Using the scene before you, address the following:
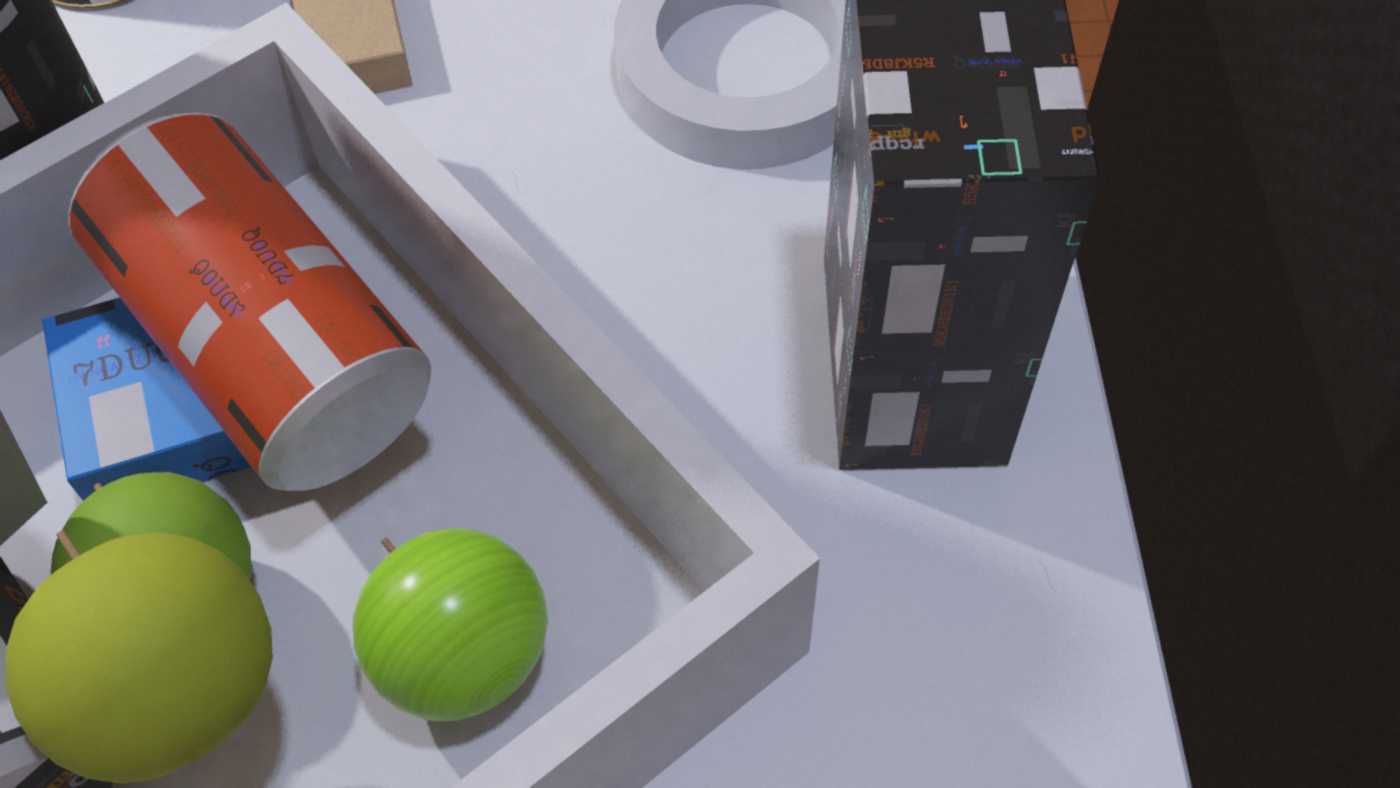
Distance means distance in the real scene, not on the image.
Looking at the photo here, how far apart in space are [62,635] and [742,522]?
0.19 meters

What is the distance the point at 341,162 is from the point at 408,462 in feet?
0.41

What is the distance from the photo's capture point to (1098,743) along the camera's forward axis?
0.50 metres

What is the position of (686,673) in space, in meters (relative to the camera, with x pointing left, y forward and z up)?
(0.004, 0.443, -0.081)

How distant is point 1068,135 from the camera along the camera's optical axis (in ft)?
1.38

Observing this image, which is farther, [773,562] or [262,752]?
[262,752]

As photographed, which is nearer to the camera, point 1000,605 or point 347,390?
point 347,390

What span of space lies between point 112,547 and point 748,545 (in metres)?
0.18

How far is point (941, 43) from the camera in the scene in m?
0.44

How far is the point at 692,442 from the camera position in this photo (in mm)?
474

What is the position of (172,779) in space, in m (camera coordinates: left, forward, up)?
(0.171, 0.496, -0.125)

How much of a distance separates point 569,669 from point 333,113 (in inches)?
8.61

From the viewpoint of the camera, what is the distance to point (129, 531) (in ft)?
1.55

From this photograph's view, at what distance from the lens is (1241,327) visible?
2.564 feet

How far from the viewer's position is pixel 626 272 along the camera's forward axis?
600mm

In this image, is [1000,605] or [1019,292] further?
[1000,605]

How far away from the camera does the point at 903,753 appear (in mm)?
498
